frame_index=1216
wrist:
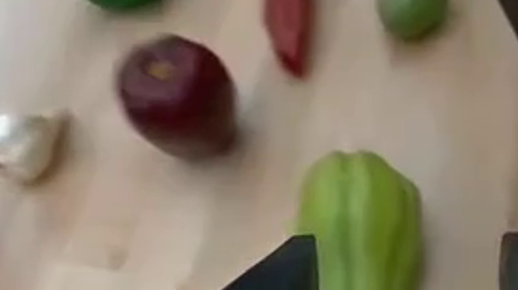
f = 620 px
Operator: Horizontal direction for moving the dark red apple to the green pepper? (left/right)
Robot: right
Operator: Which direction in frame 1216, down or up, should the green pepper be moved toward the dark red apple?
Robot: up
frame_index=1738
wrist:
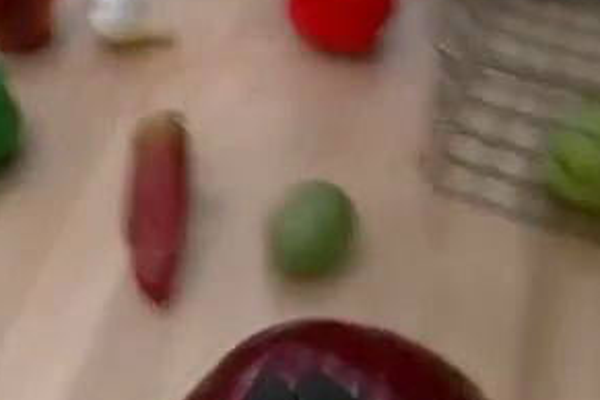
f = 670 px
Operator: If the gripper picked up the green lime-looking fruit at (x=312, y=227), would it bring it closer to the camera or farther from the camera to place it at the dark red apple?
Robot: closer
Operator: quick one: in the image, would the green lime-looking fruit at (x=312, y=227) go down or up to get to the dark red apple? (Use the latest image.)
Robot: down
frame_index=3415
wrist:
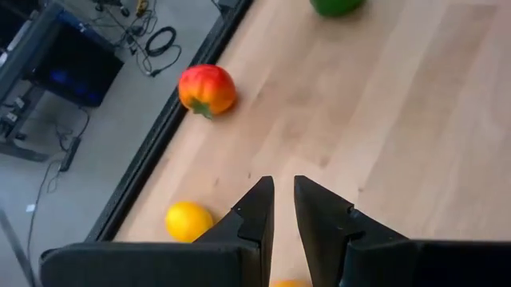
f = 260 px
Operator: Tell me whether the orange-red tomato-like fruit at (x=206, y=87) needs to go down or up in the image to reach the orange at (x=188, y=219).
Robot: down
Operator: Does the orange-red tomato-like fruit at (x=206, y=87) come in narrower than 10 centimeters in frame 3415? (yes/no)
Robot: yes
